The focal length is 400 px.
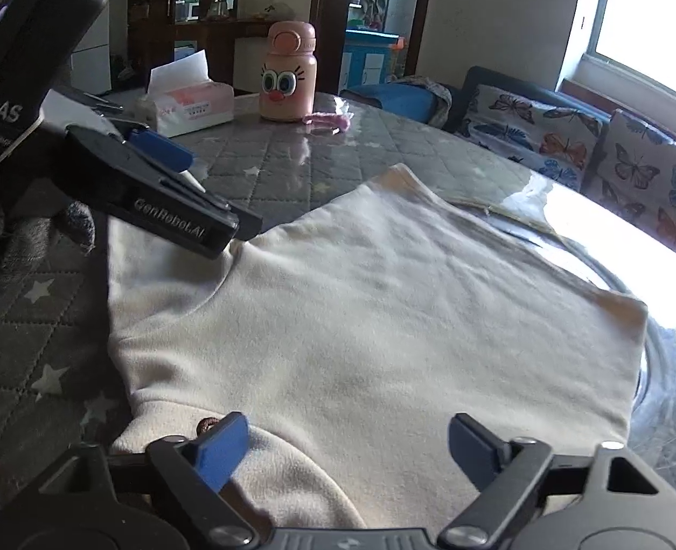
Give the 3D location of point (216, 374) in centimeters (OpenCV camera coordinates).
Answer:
(-6.1, 4.8, 18.8)

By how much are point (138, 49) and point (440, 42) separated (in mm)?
3642

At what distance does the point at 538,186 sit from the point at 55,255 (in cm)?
56.2

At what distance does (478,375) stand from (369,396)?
7.0cm

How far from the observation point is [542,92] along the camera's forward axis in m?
1.552

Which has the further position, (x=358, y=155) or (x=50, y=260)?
(x=358, y=155)

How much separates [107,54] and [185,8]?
1021 mm

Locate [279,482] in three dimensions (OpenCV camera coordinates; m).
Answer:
(-0.024, 0.082, 0.141)

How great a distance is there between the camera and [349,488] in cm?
15.1

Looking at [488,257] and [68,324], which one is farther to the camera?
[488,257]

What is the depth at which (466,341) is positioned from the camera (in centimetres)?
23.8

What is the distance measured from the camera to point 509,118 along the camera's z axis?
1.572 m

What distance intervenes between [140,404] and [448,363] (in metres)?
0.167

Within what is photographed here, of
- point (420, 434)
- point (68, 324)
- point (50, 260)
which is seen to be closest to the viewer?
point (420, 434)

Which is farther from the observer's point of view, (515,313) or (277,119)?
(277,119)

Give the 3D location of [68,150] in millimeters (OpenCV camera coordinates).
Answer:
(-98, -49, 116)

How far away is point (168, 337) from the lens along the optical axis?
19.9 cm

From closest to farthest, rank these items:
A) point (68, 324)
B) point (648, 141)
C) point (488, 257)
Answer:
point (68, 324) → point (488, 257) → point (648, 141)

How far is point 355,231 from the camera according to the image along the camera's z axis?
0.318m

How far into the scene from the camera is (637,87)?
1682 mm

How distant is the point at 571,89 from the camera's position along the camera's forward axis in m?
1.682

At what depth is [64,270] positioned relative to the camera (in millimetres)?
249

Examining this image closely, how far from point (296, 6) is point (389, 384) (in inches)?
116.51
